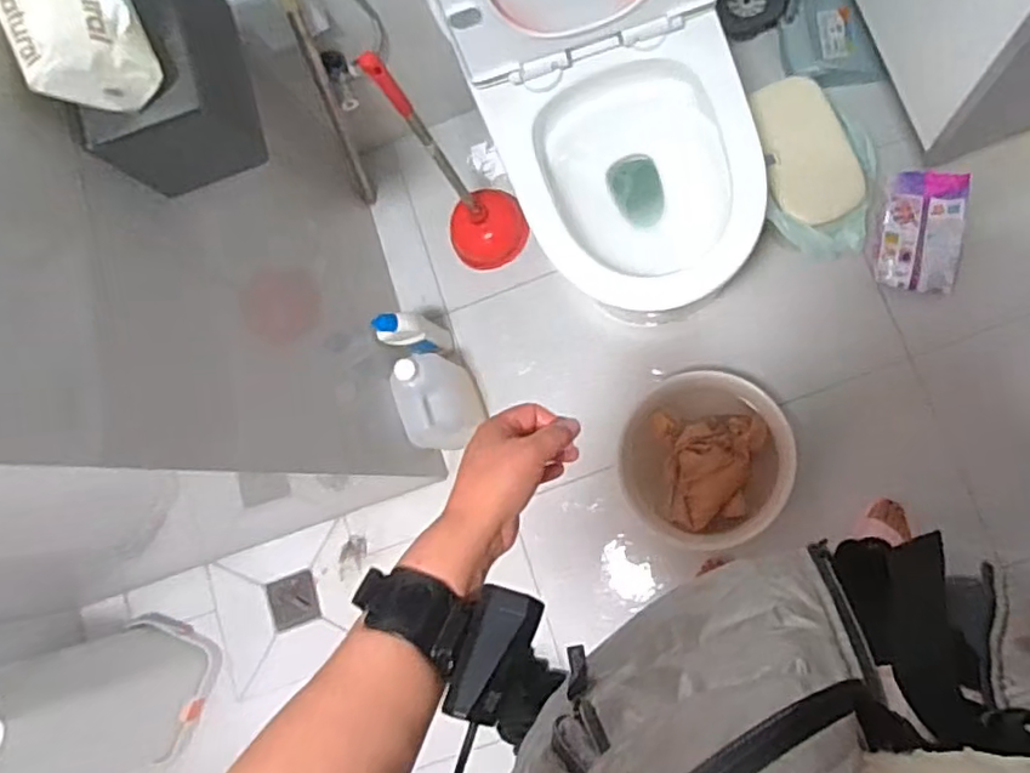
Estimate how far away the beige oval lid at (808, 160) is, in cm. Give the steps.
Endpoints: (773, 82), (835, 223)
Real span ≈ 25.8 cm
Span in the image = √((835 - 773)² + (223 - 82)²) = 154 px
Focal length ≈ 720 px
Depth = focal length · real span / span in the image = 720 · 25.8 / 154 = 120.6 cm
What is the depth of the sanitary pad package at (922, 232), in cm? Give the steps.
Endpoints: (922, 171), (922, 295)
Real span ≈ 22.8 cm
Span in the image = 295 - 171 = 124 px
Depth = focal length · real span / span in the image = 720 · 22.8 / 124 = 132.4 cm
